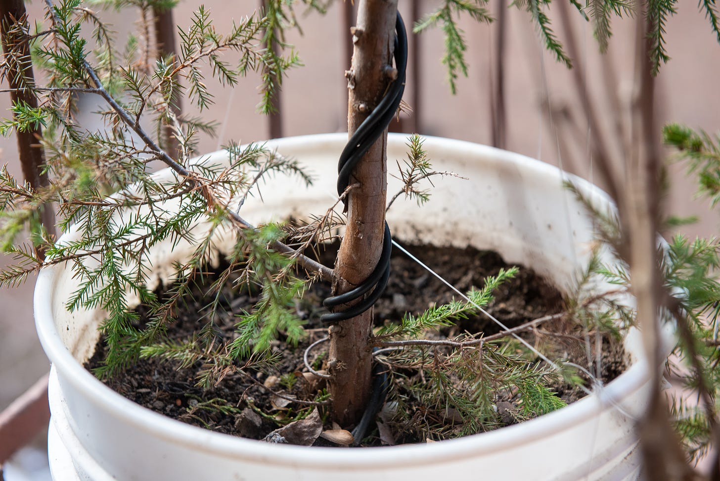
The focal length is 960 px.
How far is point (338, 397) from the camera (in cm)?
58.9
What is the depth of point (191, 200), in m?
0.512
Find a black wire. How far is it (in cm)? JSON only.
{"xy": [344, 178], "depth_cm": 51.9}
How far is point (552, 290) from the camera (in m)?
0.705
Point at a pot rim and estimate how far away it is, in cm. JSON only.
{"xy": [336, 456], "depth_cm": 43.1}
